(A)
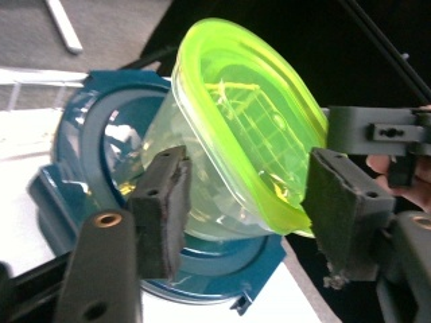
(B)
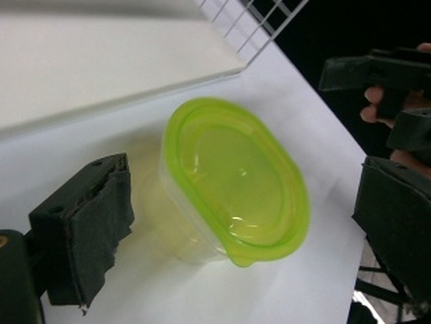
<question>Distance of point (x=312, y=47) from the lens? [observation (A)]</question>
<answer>about 1096 mm</answer>
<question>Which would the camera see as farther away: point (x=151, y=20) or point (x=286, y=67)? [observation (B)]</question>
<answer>point (x=286, y=67)</answer>
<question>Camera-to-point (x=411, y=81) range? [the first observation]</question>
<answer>about 920 mm</answer>
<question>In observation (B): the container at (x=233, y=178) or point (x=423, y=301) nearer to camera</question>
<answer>point (x=423, y=301)</answer>
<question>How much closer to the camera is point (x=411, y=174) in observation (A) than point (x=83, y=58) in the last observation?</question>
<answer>28 mm</answer>
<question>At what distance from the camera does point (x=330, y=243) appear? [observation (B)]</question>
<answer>about 294 mm</answer>
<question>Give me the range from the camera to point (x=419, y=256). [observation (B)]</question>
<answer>about 75 mm</answer>
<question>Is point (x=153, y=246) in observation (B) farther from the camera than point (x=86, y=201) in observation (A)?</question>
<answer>yes</answer>
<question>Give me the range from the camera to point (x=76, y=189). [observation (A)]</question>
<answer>about 131 mm</answer>
